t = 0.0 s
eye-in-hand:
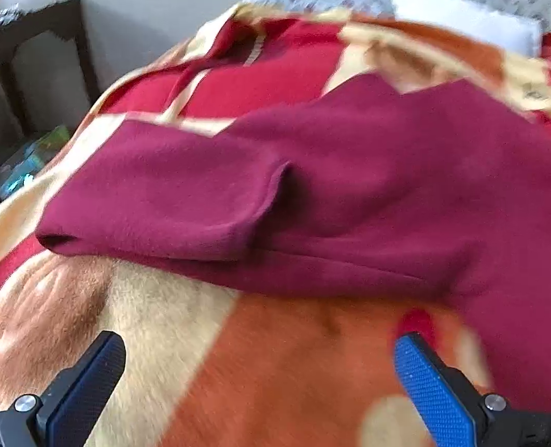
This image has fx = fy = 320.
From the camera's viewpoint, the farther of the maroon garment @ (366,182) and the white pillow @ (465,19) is the white pillow.
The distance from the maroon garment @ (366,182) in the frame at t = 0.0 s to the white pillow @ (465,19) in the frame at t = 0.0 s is 28.4 inches.
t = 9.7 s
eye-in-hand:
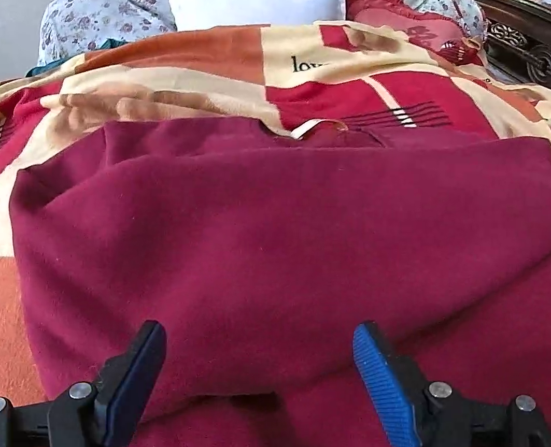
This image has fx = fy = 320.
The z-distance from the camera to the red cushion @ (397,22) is 25.6 inches.
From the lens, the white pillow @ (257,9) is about 22.6 inches away.
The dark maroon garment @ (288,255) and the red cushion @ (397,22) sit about 31.1 inches from each other.
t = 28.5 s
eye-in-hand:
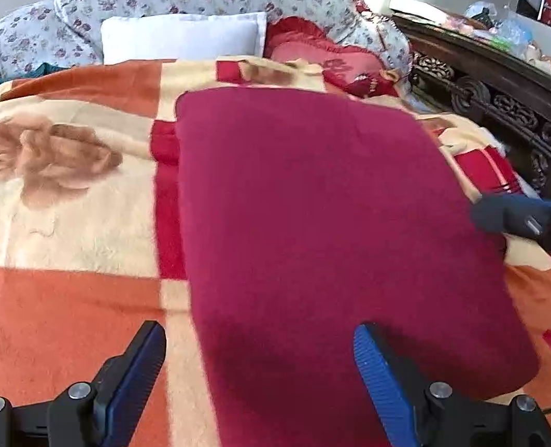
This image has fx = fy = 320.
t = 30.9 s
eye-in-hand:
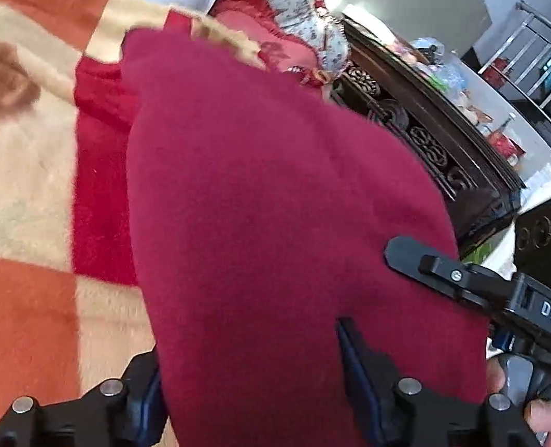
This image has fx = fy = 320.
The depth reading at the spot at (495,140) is 37.2 inches.
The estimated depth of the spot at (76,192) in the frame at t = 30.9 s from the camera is 5.6 inches.
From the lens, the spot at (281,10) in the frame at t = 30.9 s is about 30.4 inches away.
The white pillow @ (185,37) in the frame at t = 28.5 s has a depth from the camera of 24.5 inches.
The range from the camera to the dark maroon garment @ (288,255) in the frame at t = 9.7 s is 5.9 inches.
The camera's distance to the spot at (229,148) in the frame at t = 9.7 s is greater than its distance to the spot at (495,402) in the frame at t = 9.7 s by 3.3 inches.
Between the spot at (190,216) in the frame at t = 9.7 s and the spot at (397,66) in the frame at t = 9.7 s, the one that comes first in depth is the spot at (190,216) in the frame at t = 9.7 s.
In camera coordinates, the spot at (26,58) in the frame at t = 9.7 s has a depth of 32.0 inches.
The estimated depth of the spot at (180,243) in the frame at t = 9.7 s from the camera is 6.0 inches.
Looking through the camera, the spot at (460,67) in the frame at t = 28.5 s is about 36.1 inches away.
